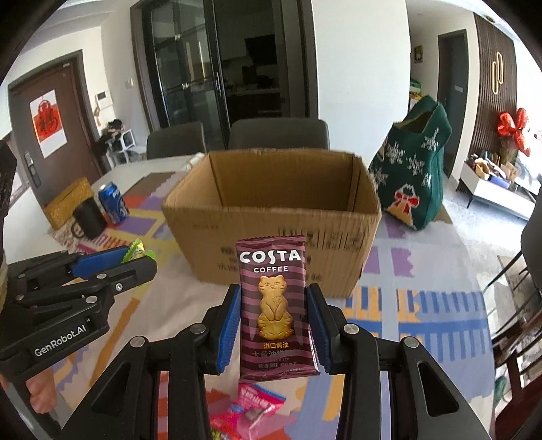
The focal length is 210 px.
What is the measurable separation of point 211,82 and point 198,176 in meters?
1.54

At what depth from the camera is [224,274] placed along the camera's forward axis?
273 mm

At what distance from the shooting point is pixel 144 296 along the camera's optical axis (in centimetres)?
28.9

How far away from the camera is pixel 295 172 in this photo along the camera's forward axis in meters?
0.30

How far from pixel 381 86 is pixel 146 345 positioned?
4.755 ft

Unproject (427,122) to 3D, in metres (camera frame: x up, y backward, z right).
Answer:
(0.200, -0.261, 0.276)

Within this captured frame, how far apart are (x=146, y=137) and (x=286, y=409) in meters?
2.24

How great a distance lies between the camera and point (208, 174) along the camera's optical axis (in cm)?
30.9

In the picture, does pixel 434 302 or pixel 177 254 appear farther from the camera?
pixel 177 254

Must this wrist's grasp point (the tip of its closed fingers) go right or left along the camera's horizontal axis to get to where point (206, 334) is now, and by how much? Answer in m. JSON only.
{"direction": "left", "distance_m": 0.027}

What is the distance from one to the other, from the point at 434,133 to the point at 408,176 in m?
0.10

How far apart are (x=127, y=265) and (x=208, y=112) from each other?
177.8 cm

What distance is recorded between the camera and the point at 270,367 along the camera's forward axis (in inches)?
3.72

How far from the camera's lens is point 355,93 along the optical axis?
1.00m

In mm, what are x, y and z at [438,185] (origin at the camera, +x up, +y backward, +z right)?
(90, -298, 313)

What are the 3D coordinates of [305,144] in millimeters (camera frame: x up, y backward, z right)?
(301, -659, 106)

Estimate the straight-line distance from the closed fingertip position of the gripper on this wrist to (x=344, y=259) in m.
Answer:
0.10

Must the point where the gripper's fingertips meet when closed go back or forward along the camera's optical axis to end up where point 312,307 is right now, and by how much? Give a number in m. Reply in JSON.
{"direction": "back", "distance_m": 0.033}

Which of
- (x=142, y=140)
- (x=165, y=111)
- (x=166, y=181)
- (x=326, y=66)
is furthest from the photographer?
(x=142, y=140)

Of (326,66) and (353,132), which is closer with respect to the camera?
(326,66)

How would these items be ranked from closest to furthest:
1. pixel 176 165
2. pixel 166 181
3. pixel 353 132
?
pixel 166 181, pixel 176 165, pixel 353 132

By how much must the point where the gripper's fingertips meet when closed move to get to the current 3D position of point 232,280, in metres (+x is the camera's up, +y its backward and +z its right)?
(-0.028, -0.150, -0.059)

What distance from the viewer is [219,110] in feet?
4.58

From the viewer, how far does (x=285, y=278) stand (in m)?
0.12

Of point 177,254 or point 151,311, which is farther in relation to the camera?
point 177,254

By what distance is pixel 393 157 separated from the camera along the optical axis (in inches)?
11.91

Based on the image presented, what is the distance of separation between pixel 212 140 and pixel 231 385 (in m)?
1.84
